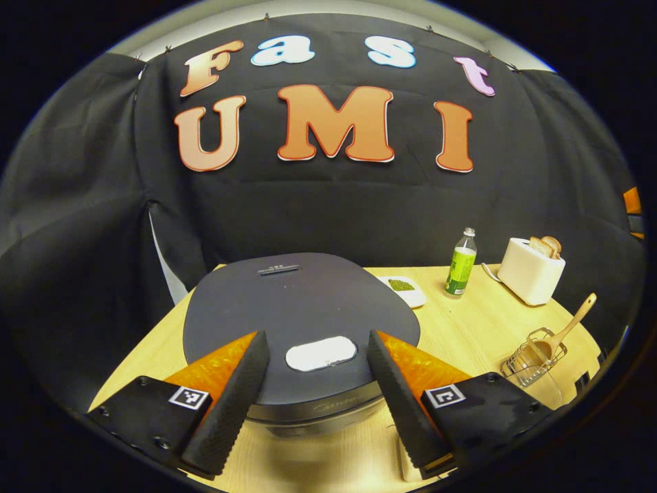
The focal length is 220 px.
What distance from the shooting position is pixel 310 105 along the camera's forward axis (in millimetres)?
551

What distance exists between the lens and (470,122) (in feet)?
1.766

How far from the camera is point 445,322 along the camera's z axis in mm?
418

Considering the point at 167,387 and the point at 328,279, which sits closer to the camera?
the point at 167,387

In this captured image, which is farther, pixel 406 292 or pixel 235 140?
pixel 235 140

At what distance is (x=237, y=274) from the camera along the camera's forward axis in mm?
266

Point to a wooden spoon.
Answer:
[563,330]

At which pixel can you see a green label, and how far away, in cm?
(461, 263), 47.7 cm

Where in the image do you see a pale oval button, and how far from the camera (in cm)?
[321,353], 14.7 cm

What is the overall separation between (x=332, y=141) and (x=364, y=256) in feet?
1.485

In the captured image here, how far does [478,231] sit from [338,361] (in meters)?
0.819

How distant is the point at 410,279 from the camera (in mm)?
610

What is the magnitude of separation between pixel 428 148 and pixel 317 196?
0.416m

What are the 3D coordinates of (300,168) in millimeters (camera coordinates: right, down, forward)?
(-87, -280, 650)

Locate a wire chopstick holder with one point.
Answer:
(534, 357)

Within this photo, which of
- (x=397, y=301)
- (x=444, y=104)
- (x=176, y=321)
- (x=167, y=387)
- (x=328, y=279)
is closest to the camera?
(x=167, y=387)

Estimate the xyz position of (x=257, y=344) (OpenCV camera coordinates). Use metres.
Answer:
(-0.046, 0.074, 0.127)

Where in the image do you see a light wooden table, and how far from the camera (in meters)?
(464,329), 0.387 meters

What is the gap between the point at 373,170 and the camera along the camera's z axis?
0.641 metres

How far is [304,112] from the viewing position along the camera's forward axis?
564 mm

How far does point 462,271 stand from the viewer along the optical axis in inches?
18.93

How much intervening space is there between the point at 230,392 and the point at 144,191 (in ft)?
3.367
